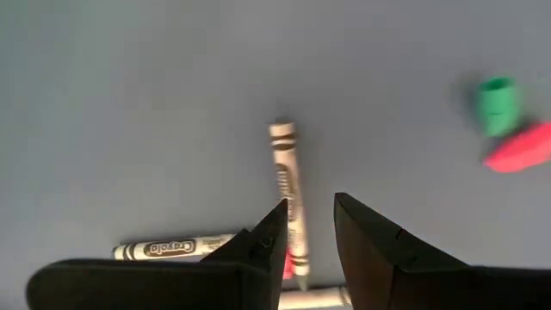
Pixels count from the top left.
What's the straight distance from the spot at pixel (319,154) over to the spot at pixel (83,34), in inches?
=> approx. 4.3 in
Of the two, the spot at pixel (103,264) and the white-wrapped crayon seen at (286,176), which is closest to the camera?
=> the spot at pixel (103,264)
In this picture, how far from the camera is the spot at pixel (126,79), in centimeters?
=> approx. 11.8 cm
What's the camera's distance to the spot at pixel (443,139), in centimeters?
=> approx. 11.6 cm
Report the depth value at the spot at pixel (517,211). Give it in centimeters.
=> approx. 12.6 cm
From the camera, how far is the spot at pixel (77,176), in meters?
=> approx. 0.139 m
